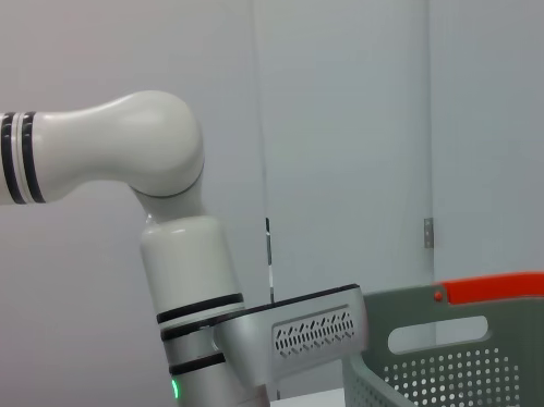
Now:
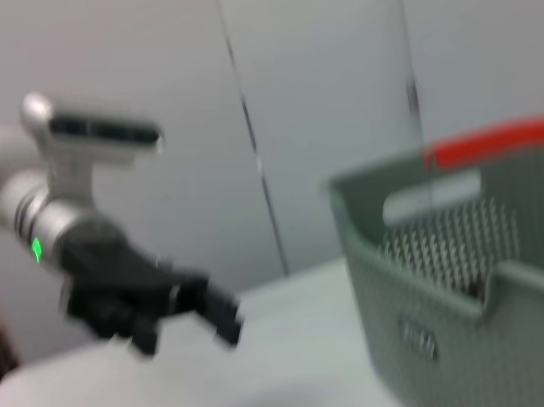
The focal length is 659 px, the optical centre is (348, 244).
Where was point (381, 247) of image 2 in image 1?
[381, 377]
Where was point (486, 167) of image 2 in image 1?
[495, 310]
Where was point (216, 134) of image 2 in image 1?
[235, 244]
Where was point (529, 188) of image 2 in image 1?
[535, 341]
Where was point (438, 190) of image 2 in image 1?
[443, 331]
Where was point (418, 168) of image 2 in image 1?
[428, 303]
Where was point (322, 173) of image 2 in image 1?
hidden
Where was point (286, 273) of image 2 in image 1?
[278, 393]
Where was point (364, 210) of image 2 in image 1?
[370, 337]
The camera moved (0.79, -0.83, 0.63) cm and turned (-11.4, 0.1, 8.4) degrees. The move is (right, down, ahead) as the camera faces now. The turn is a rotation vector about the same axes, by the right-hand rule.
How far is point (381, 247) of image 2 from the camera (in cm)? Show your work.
In image 1: (381, 377)
Lens distortion: small
Corrected for the turn = (381, 377) rotated by (11.4, -0.1, -8.4) degrees = (388, 239)
Disparity in y = 239 - 247 = -8 px, too small to triangulate
Depth: about 64.9 cm
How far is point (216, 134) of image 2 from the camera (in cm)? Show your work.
In image 1: (235, 244)
Lens distortion: small
Corrected for the turn = (235, 244) rotated by (11.4, -0.1, -8.4) degrees = (223, 129)
Disparity in x = 223 - 216 = 7 px, too small to triangulate
Depth: about 90.7 cm
